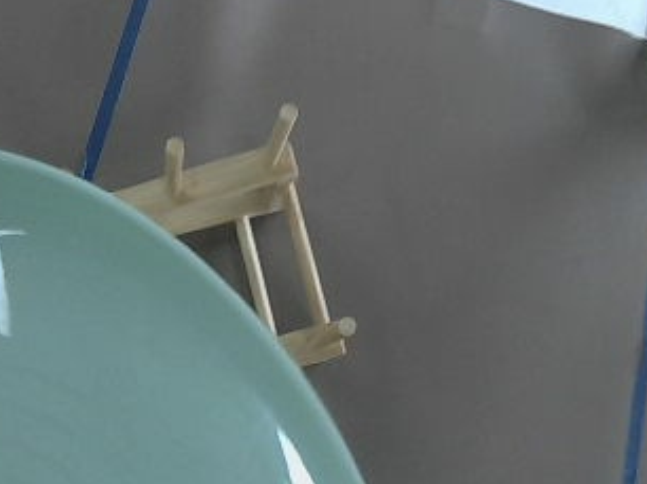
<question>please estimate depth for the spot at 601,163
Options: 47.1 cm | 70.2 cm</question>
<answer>70.2 cm</answer>
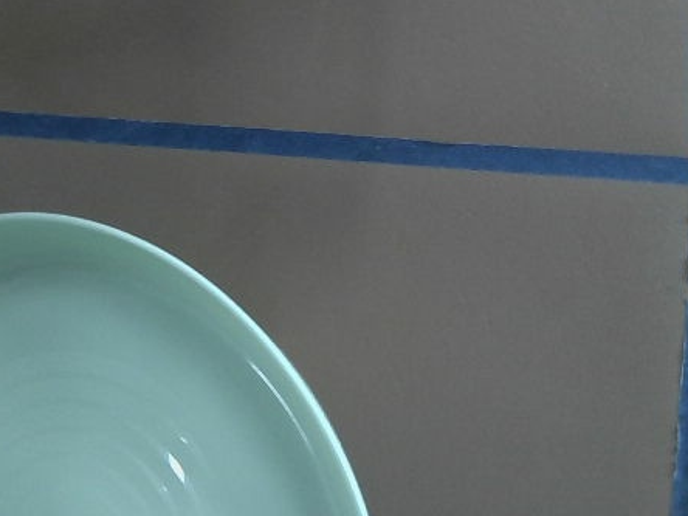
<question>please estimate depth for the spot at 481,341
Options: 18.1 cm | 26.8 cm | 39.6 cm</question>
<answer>26.8 cm</answer>
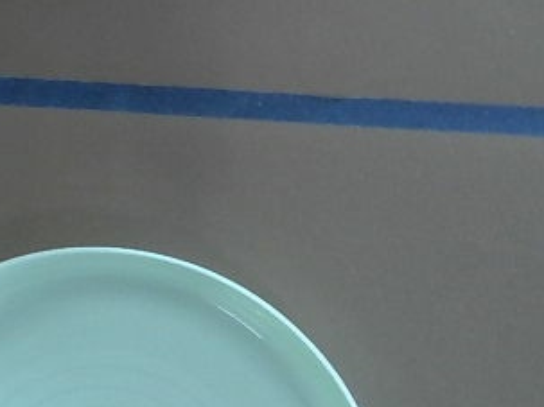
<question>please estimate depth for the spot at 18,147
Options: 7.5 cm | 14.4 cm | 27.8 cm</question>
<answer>27.8 cm</answer>
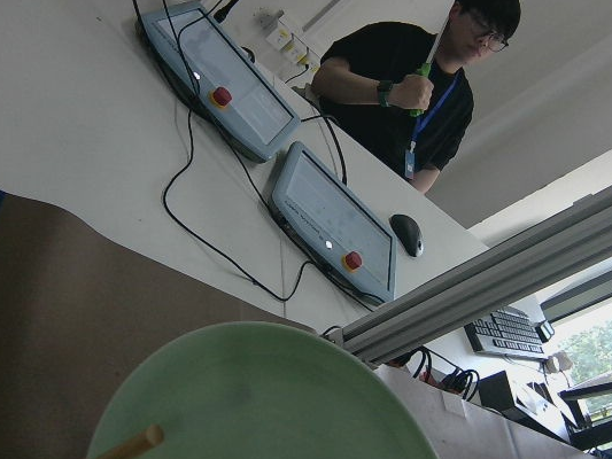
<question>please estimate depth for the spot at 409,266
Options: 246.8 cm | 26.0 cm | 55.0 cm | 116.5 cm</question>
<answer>116.5 cm</answer>
